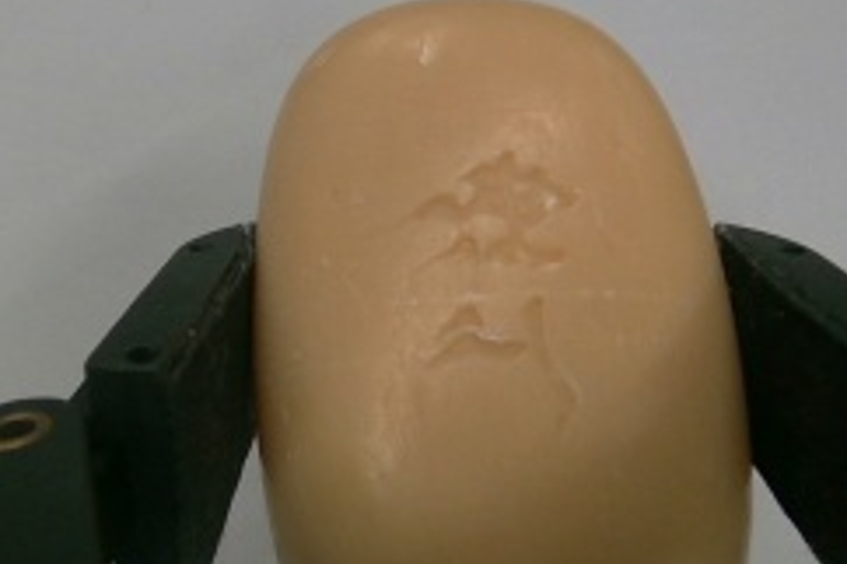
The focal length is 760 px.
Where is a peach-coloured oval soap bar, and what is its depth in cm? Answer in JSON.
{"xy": [502, 380], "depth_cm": 7.4}
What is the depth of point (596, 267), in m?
0.078
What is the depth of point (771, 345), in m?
0.082
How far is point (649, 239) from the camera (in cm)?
8.1
